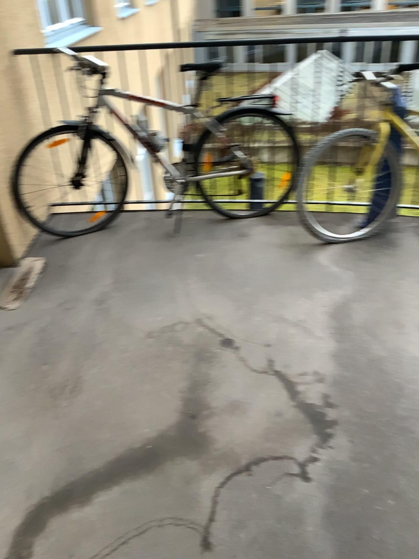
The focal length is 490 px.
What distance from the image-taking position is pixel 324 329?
7.02ft

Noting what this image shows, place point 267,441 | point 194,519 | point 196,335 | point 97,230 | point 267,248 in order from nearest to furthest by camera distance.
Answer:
point 194,519 → point 267,441 → point 196,335 → point 267,248 → point 97,230

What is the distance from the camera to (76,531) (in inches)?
56.0

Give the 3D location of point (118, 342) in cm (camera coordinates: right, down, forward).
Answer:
(-40, 28, 214)

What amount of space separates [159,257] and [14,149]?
3.28ft

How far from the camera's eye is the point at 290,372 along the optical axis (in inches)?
75.8

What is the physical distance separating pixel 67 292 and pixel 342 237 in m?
1.57

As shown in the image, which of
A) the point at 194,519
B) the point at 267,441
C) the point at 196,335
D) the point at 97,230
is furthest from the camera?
the point at 97,230

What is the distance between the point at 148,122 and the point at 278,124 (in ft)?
2.58

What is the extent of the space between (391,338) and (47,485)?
144cm

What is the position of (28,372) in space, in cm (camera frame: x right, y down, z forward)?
(-75, 39, 202)

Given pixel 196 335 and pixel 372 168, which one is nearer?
pixel 196 335

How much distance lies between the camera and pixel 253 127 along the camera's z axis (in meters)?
2.92

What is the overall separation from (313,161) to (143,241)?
1.09 m

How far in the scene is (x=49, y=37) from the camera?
10.5 feet

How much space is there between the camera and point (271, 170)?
9.92 feet

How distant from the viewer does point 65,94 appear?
3.41 m

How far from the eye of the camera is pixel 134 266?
8.82 ft

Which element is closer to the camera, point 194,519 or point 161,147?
point 194,519

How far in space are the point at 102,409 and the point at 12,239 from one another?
1350mm

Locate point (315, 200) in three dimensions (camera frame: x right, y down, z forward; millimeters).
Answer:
(656, -489, 3008)

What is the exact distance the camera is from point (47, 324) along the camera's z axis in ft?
7.50
